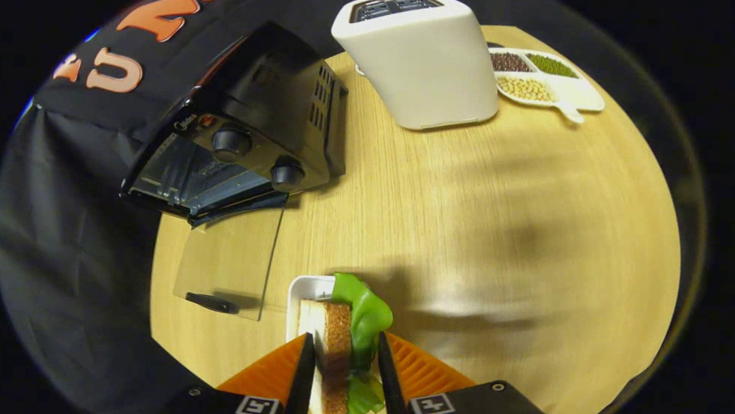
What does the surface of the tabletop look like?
It has a light, yellowish wood-grain look.
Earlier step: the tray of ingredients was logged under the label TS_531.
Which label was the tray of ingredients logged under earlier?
TS_531
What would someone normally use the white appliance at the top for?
It is used for toasting slices of bread.
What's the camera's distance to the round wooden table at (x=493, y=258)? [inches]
~7.7 inches
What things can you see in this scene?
Two toasters, bread, lettuce, beans, dishes, a table
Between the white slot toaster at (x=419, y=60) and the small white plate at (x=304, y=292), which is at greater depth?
the small white plate
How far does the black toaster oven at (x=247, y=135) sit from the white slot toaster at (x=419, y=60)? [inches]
~6.6 inches
